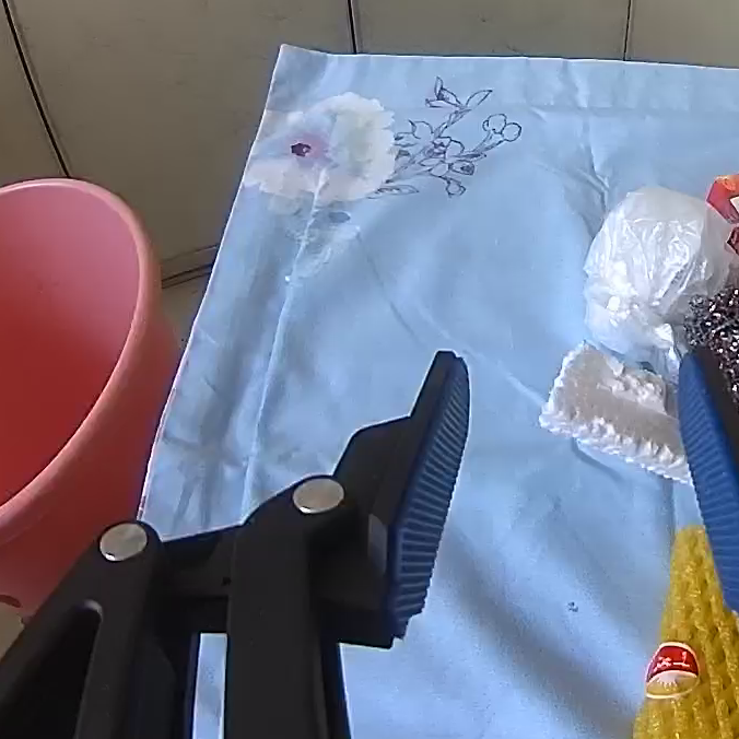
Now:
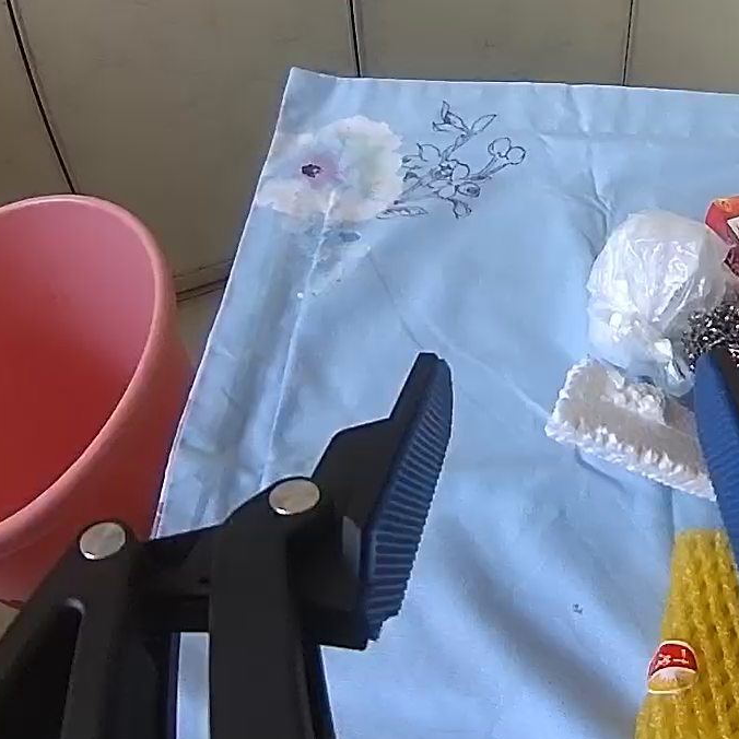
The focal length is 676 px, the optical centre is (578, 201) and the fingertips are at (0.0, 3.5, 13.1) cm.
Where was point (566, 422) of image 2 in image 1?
[561, 411]
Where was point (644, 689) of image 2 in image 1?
[642, 693]
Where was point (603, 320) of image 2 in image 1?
[601, 304]
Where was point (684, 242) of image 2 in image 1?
[685, 221]
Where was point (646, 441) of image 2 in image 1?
[644, 431]
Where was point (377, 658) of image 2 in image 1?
[373, 658]
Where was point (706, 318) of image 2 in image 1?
[709, 302]
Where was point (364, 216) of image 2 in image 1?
[354, 196]
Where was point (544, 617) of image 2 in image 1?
[538, 616]
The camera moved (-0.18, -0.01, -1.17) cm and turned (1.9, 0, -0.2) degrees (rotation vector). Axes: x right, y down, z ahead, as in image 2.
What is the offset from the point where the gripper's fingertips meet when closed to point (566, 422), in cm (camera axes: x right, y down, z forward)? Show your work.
Same point in image 1: (561, 411)
Lens distortion: too large to triangulate
Depth ~ 19.3 cm
Right of the camera ~ -0.3 cm
Down from the camera ~ 6.6 cm
Offset = (right, down, depth) - fingertips = (-0.3, 6.6, 19.3) - (0.0, 3.5, 13.1) = (-0.3, 3.1, 6.2) cm
Between the fingers? no
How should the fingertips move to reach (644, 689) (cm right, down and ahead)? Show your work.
Same point in image 1: (642, 693)
Lens distortion: significant, but it mostly cancels in the depth
With the camera's turn undone = (642, 693) rotated by (-1.9, 0, 0.2) degrees = (642, 728)
Parallax in y = 728 - 689 = 39 px
Pixels from centre = 728 - 201 = 527 px
Depth = (focal length * move down - pixels from centre * move ahead) / parallax = (676 * (-0.01) - 527 * (-1.17)) / 39 = (-6.76 - (-616.59)) / 39 = 609.83 / 39 = 15.6 cm
Right of the camera ~ 1.9 cm
Down from the camera ~ 14.0 cm
Offset = (right, down, depth) - fingertips = (1.9, 14.0, 15.6) - (0.0, 3.5, 13.1) = (1.9, 10.5, 2.5) cm
Between the fingers? no
